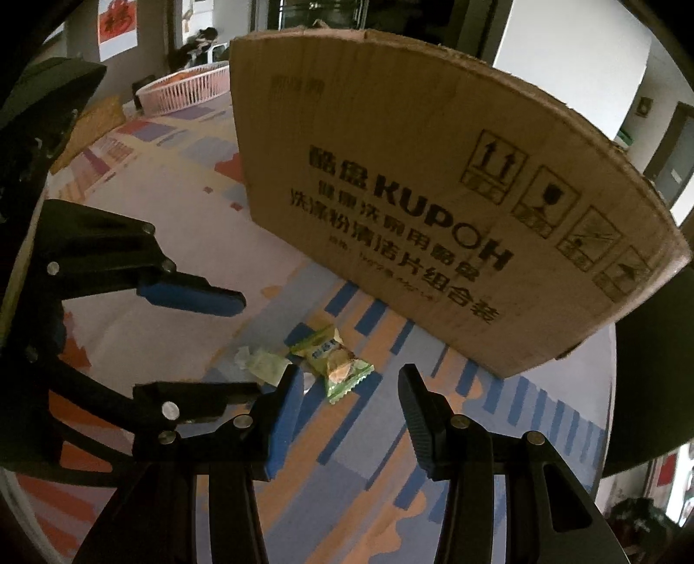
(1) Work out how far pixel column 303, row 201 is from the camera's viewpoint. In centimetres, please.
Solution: approx. 14.8 centimetres
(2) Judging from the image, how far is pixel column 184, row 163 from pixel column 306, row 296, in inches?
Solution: approx. 10.1 inches
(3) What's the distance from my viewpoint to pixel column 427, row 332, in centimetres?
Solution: approx. 17.3 centimetres
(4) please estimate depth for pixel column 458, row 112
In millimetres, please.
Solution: approx. 64 millimetres
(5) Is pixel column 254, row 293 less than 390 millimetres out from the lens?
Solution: yes
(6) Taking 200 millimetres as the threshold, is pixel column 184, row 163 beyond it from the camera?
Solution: yes
